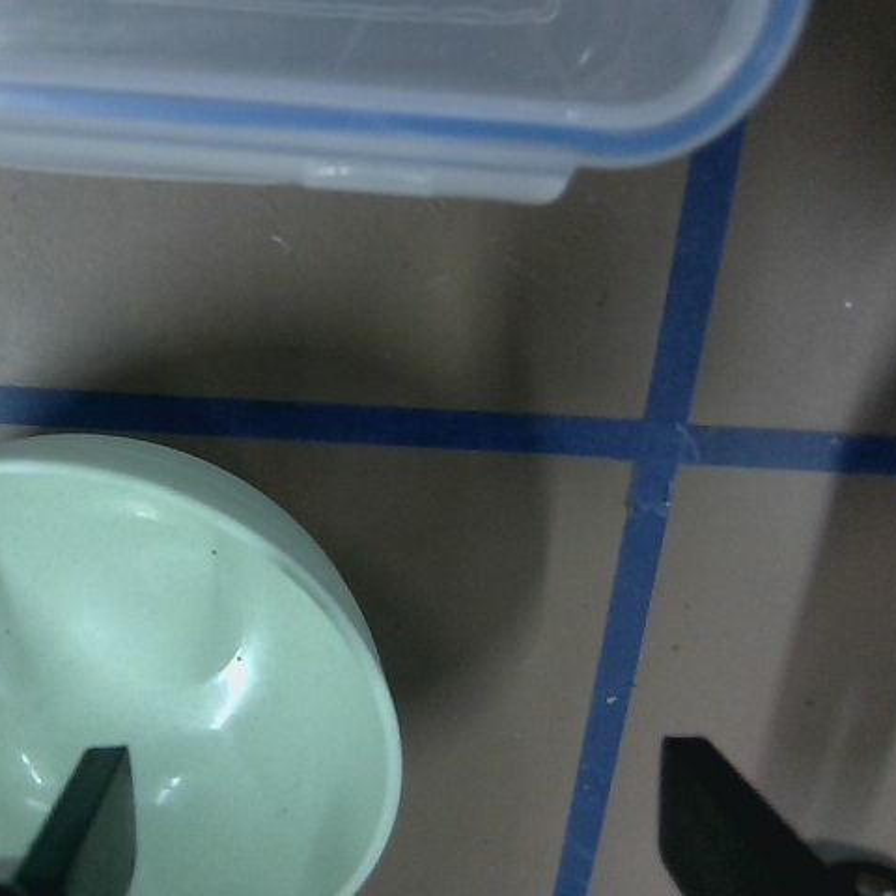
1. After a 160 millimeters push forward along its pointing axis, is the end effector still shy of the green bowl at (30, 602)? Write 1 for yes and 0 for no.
0
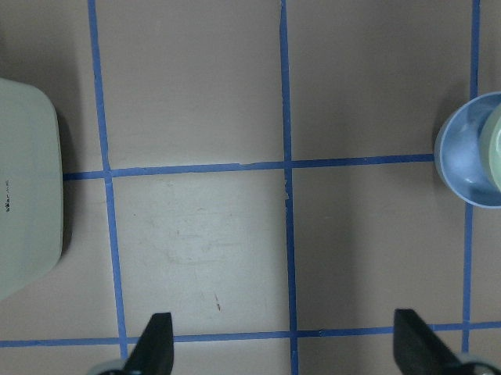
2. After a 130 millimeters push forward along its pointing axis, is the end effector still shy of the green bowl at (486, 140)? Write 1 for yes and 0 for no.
1
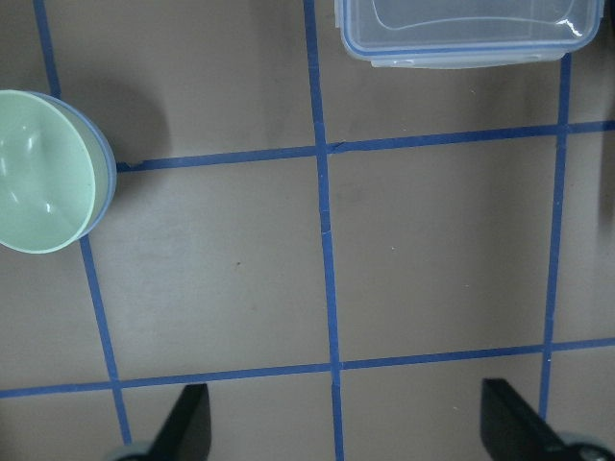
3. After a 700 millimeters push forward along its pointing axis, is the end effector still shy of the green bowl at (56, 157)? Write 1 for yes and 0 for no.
0
